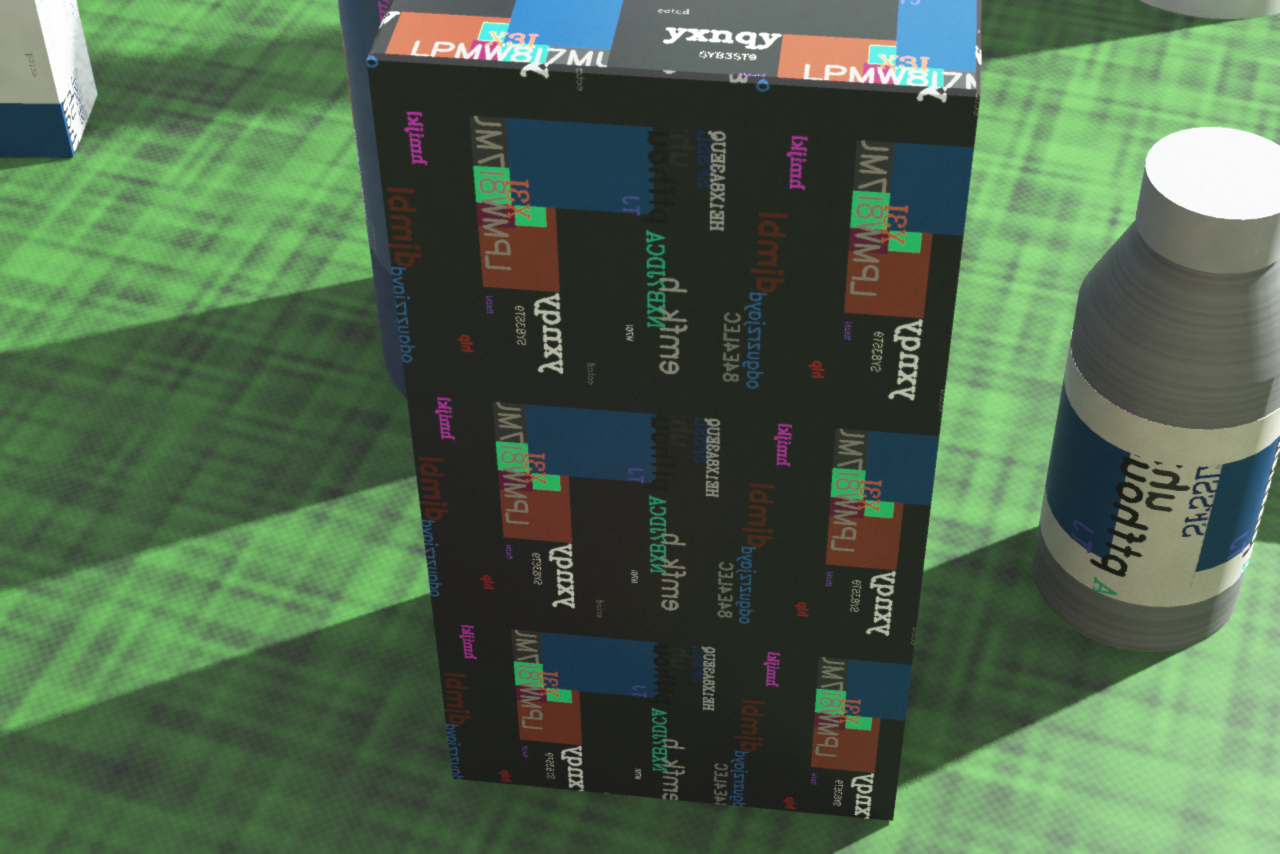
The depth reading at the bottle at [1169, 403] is 40.7 centimetres.
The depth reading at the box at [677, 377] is 34.7 centimetres.
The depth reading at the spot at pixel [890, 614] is 38.0 centimetres.
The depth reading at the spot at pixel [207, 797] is 43.0 centimetres.
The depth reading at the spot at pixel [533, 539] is 37.8 centimetres.
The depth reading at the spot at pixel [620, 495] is 36.8 centimetres.
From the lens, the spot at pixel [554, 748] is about 42.0 centimetres away.
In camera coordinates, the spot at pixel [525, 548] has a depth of 38.0 centimetres.
